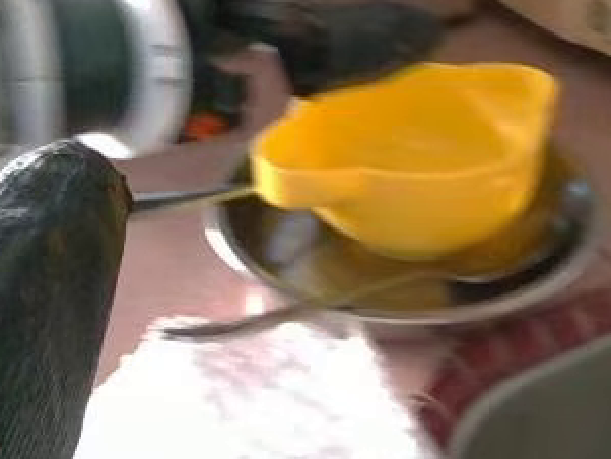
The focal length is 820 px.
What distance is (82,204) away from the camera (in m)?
0.086

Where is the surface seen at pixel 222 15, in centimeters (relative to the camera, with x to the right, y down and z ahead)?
(-2.7, -7.0, 26.2)

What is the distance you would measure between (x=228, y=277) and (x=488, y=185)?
0.116 meters

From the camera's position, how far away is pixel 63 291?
0.260ft

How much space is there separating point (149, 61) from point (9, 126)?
44 millimetres

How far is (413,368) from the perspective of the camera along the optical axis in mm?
309

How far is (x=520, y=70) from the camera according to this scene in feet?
1.186

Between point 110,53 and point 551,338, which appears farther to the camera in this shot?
point 551,338

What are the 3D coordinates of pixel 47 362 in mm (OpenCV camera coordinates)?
(-23, 12, 76)

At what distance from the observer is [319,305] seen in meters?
0.290

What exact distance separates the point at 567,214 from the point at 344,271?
0.316 ft

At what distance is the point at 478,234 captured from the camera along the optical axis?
32.3 centimetres

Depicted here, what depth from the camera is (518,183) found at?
319mm

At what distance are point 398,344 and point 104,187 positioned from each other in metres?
0.234

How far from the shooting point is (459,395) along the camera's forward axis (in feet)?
1.019

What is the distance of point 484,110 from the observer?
0.371m

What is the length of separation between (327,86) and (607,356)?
16.5cm

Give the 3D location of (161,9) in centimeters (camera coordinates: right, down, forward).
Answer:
(-4.4, -6.7, 24.3)

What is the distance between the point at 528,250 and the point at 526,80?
87 millimetres
